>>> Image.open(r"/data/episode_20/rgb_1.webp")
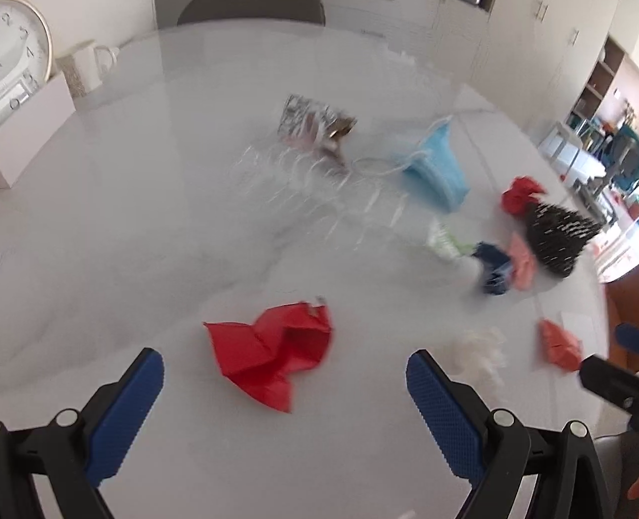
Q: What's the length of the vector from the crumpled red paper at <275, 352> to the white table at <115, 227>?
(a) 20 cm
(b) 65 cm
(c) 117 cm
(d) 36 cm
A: a
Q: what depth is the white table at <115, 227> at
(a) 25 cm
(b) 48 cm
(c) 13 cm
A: a
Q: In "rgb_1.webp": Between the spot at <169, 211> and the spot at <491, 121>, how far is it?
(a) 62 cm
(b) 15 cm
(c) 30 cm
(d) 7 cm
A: a
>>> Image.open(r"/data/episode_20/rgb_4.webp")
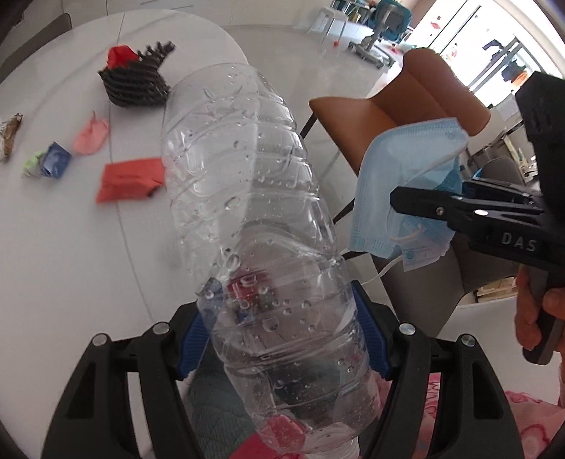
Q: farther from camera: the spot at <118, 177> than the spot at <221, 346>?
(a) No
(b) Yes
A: b
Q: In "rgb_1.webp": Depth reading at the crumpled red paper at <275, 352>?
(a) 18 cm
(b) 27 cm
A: a
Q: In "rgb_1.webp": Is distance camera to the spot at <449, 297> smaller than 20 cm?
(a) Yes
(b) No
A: b
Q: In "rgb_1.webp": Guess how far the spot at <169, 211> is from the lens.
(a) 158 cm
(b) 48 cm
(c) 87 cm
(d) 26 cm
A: d
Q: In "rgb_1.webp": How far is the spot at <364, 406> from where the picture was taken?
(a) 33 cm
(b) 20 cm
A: b
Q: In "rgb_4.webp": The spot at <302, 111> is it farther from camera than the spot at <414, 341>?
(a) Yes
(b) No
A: a
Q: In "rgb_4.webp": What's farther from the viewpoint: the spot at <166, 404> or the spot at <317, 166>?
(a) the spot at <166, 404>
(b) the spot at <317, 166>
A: b
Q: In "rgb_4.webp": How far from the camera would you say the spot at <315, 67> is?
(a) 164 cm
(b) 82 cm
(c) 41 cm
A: a
